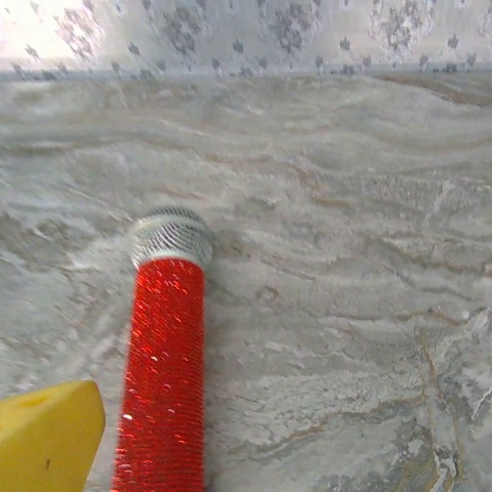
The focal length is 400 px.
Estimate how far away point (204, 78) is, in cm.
41.8
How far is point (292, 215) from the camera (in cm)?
29.8
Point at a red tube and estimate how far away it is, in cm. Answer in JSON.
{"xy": [164, 379], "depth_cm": 18.7}
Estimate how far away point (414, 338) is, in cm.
23.6
